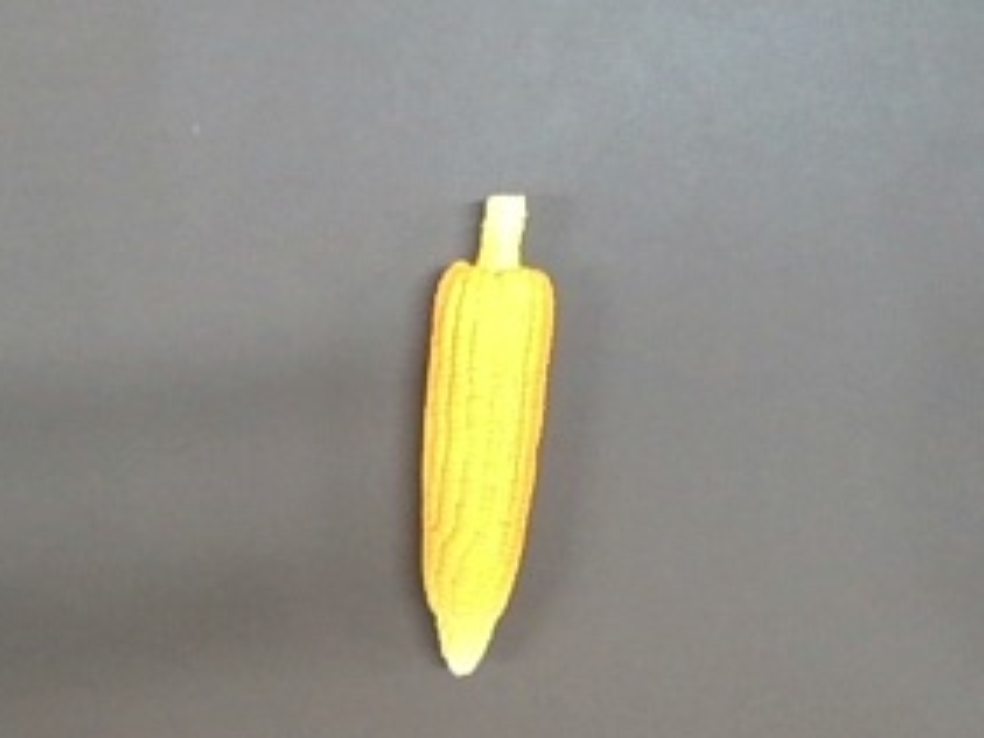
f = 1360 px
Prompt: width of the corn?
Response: It measures about 4.7 centimeters.

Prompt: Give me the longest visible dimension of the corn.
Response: Best guess, 20.7 centimeters.

